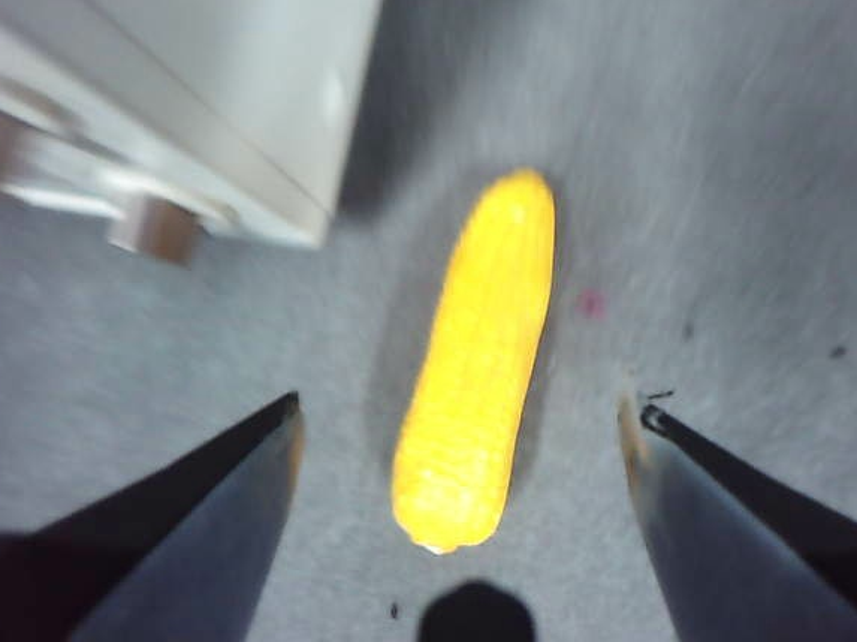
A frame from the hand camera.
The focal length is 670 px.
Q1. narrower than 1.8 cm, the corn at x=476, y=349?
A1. no

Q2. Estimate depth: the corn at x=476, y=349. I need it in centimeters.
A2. 23 cm

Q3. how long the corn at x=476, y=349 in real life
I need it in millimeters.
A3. 136 mm

